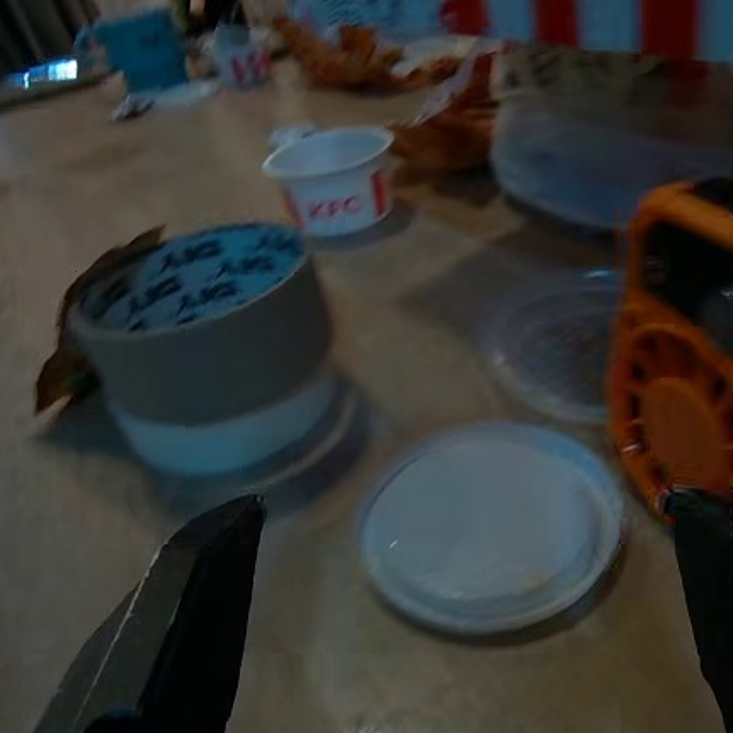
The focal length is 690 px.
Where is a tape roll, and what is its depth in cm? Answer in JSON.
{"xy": [199, 347], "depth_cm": 19.8}
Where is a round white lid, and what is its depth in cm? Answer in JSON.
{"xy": [490, 529], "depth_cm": 17.5}
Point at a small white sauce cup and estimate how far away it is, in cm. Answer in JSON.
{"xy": [330, 179], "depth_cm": 35.0}
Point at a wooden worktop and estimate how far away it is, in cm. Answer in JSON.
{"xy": [12, 272], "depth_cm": 40.8}
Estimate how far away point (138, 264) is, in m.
0.239
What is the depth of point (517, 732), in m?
0.138
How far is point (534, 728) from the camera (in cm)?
13.7
